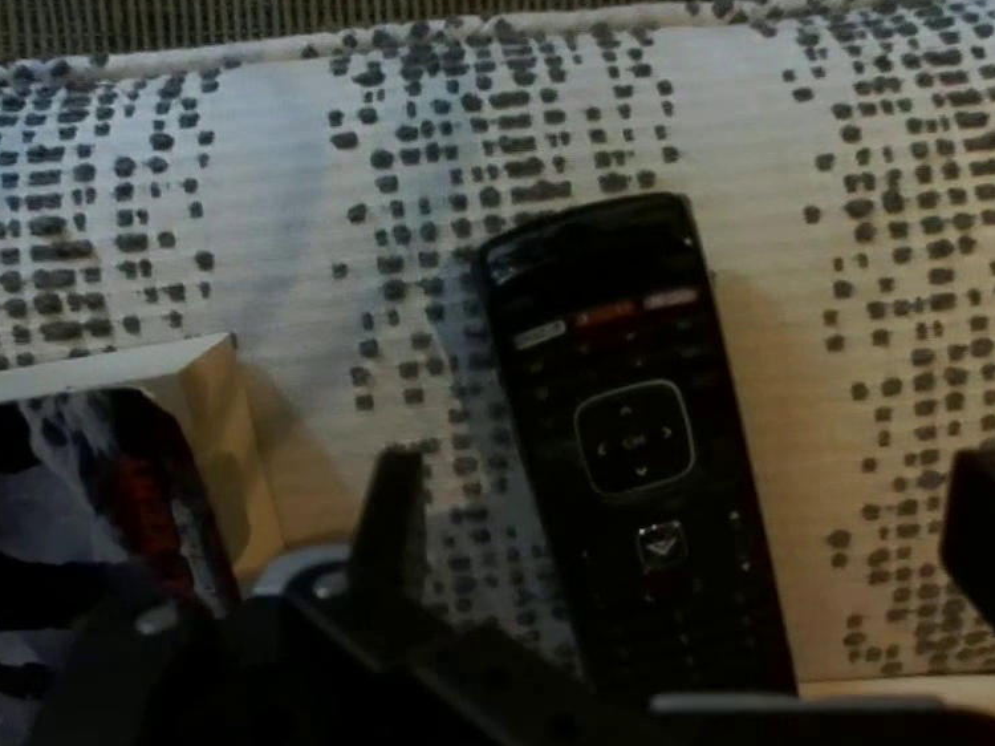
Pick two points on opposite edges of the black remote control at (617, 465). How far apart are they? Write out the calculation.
Actual size ≈ 5.2 cm
Opposite edges: (531, 486), (743, 436)
Size in pixels = √((743 - 531)² + (486 - 436)²) = 218 px
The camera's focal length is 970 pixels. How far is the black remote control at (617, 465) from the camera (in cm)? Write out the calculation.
Distance = focal length × actual size / size in pixels = 970 × 5.2 / 218 = 23.1 cm
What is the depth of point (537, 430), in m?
0.228
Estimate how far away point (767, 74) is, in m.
0.257
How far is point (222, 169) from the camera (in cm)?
24.5
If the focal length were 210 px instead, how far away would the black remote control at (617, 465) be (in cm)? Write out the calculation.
Distance = focal length × actual size / size in pixels = 210 × 5.2 / 218 = 5.0 cm
